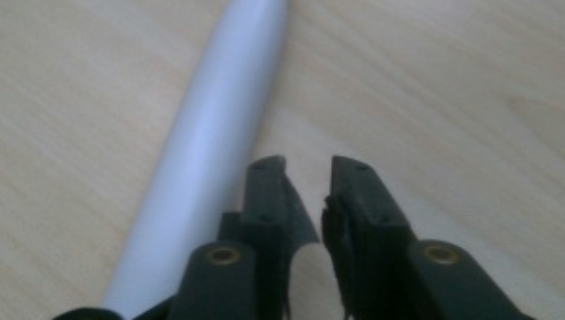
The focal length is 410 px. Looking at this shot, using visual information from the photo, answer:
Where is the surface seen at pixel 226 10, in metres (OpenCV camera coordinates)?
(-0.021, -0.055, 0.150)

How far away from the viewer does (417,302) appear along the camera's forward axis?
0.064 m

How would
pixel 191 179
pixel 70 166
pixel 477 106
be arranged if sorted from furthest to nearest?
pixel 477 106 > pixel 70 166 > pixel 191 179

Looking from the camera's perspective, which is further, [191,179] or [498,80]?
[498,80]

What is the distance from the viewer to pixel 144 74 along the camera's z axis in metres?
0.147

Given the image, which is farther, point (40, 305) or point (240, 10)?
point (240, 10)

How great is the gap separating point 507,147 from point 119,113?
5.48 inches

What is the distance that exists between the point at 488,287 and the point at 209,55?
4.29 inches

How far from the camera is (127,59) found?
149 mm

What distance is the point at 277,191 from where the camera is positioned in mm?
85

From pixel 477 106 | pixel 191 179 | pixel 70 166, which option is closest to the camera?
pixel 191 179

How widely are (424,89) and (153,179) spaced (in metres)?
0.103

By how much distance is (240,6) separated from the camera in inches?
5.79

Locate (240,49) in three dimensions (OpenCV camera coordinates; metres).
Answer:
(-0.014, -0.037, 0.137)

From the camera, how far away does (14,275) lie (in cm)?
12.0

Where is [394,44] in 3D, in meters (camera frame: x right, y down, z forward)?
(0.044, -0.045, 0.162)

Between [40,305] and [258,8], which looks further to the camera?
[258,8]

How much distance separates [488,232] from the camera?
139 mm

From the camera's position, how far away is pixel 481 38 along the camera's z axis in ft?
0.546

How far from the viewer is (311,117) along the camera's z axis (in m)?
0.148

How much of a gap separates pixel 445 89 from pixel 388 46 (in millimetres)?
27

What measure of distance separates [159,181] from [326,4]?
3.86 inches
